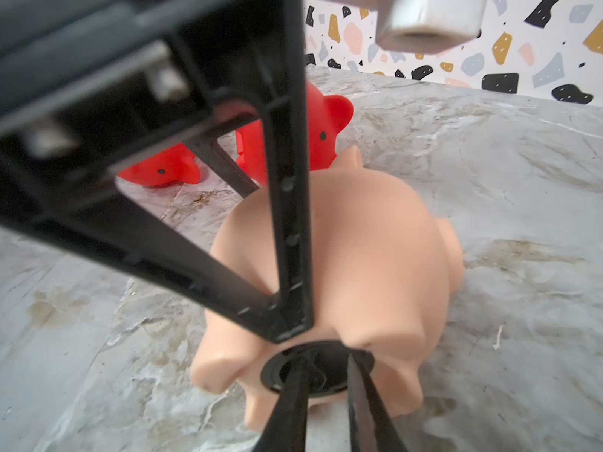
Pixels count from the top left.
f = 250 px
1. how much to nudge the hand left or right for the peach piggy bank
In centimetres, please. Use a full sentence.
Measured left/right from the fingertips, the peach piggy bank sits 1.9 cm to the right.
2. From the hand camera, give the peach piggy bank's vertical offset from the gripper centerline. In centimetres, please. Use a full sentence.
In the gripper frame, the peach piggy bank's up/down displacement from the approach line is 4.3 cm up.
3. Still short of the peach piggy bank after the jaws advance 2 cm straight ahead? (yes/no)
No
